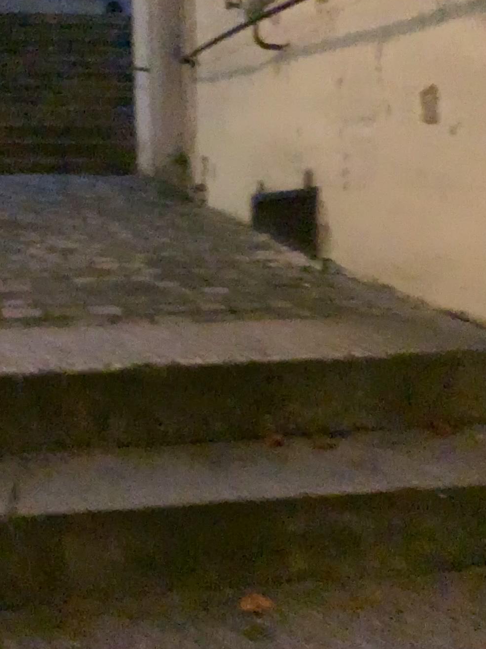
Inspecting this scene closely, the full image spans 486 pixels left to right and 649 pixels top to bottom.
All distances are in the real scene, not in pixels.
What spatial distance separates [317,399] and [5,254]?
1461 mm

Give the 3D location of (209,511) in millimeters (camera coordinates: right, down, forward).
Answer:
(-55, 307, 1298)

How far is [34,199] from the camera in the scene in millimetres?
4181

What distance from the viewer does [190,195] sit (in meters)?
4.36

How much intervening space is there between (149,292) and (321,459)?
0.87 m

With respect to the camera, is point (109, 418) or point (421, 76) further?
point (421, 76)

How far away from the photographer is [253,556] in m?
1.31

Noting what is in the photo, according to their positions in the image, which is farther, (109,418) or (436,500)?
(109,418)

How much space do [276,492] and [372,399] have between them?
41 cm

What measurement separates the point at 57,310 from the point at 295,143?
4.43 ft

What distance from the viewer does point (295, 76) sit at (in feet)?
9.49

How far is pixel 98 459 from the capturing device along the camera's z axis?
4.65 feet

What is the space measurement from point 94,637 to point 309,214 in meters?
1.93

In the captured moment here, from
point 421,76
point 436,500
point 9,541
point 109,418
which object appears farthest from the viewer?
point 421,76

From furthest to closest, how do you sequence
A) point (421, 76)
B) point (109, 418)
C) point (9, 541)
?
point (421, 76) > point (109, 418) > point (9, 541)

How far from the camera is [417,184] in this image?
2068 mm

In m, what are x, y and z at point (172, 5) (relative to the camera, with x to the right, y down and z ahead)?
(-0.42, -1.88, 4.74)

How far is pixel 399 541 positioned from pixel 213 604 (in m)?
0.35

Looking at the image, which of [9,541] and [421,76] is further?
[421,76]

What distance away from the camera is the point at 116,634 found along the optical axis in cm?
115

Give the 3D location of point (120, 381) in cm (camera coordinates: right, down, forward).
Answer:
(-24, 11, 152)

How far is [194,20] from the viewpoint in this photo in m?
4.34

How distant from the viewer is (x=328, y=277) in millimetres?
2459
